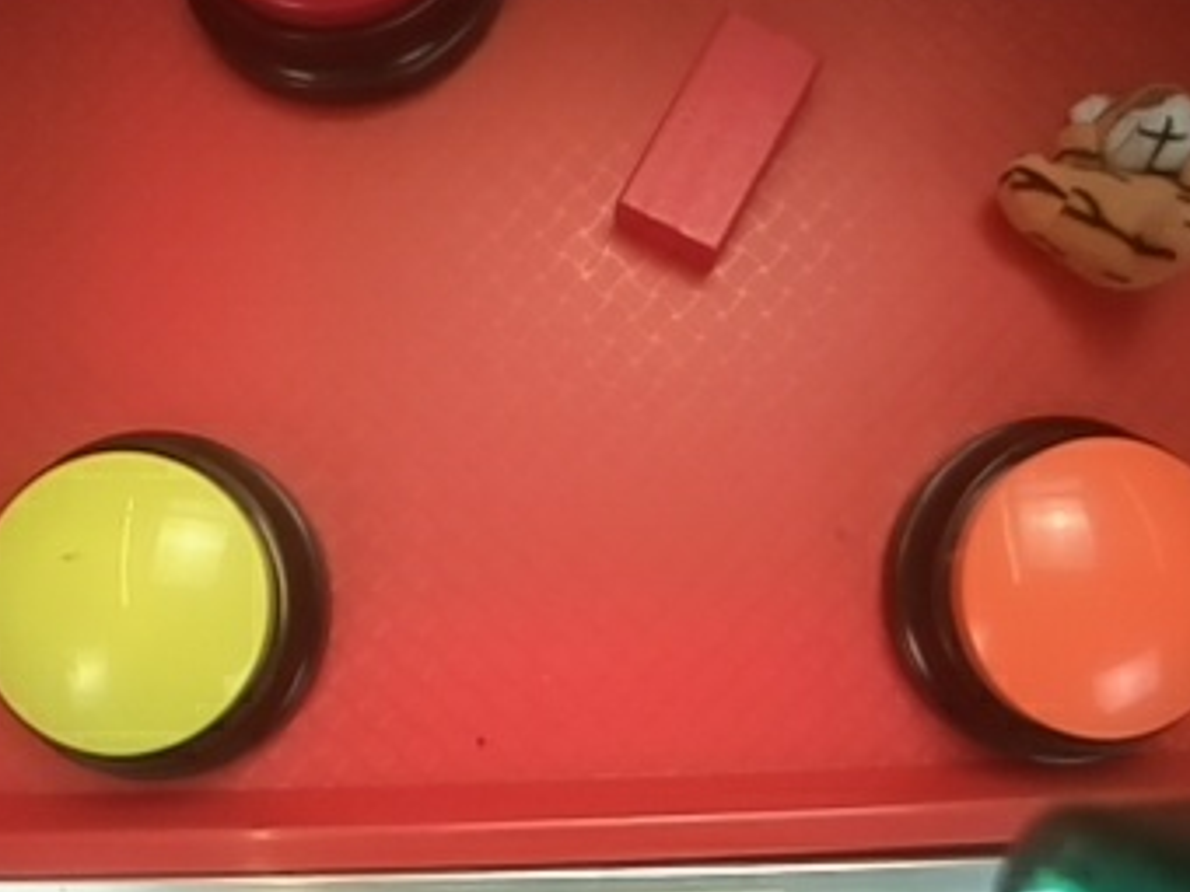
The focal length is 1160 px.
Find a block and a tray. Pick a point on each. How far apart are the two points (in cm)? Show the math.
Block: at (719, 141), depth ≈ 28.1 cm
Tray: at (551, 739), depth ≈ 28.6 cm
Gap in the image plane ≈ 15.2 cm
Depth gap = 28.6 − 28.1 = 0.5 cm
Straight-line distance = √(gap in the image plane² + depth gap²) = √(15.2² + 0.5²) = 15.2 cm
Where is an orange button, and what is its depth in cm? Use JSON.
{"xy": [1104, 589], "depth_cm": 25.6}
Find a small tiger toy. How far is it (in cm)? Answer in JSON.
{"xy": [1125, 190], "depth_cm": 27.0}
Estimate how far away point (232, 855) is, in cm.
27.5
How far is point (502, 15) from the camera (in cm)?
29.8
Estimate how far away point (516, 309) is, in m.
0.292
